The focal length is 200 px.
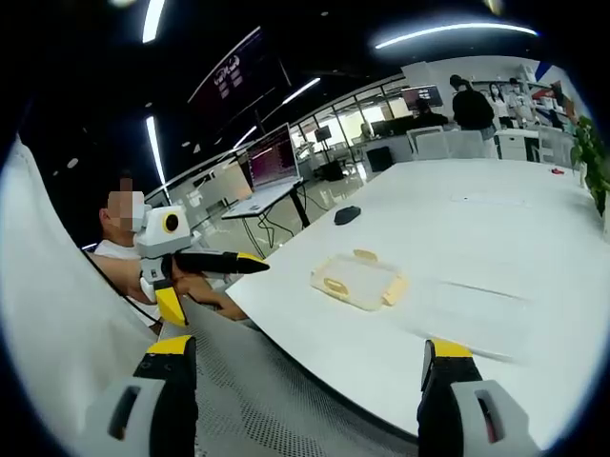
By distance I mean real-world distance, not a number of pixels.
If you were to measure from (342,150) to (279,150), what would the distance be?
457.8 cm

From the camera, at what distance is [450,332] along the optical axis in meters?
0.196

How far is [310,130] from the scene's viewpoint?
191.41 inches

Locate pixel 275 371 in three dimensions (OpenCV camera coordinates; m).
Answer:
(-0.045, 0.193, 0.252)

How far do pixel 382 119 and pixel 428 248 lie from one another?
15.572 ft

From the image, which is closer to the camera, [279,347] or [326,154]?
[279,347]

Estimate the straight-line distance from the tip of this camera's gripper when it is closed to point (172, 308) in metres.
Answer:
0.153

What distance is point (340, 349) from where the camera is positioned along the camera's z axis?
25.7cm

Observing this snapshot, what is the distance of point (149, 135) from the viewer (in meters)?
2.476

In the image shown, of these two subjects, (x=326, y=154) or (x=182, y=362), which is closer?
(x=182, y=362)

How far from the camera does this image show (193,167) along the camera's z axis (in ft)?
14.665

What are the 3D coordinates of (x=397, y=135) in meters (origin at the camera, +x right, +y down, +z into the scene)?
(1.939, -2.257, 3.488)

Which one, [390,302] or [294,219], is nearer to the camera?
[390,302]

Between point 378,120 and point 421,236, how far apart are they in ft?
15.349

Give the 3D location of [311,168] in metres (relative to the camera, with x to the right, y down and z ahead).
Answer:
(0.139, -1.961, 5.113)

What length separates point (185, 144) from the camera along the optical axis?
12.015 feet

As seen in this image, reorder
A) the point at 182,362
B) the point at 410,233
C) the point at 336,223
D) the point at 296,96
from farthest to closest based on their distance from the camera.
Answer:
1. the point at 296,96
2. the point at 336,223
3. the point at 410,233
4. the point at 182,362

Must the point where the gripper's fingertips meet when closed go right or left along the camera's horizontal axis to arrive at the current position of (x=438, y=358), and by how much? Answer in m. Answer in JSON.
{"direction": "right", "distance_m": 0.049}

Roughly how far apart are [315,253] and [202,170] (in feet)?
17.021

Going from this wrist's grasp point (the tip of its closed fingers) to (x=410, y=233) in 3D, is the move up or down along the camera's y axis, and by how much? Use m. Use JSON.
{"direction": "up", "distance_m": 0.076}

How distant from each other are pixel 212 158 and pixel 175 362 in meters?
5.573

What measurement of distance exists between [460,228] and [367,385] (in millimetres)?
382

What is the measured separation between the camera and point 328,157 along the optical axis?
4819 mm

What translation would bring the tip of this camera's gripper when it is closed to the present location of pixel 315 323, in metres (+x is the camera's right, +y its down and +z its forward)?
(0.006, 0.082, 0.195)

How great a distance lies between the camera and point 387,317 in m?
0.272

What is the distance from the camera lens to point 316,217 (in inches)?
120.00

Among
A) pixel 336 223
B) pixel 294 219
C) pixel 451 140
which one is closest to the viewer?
pixel 336 223
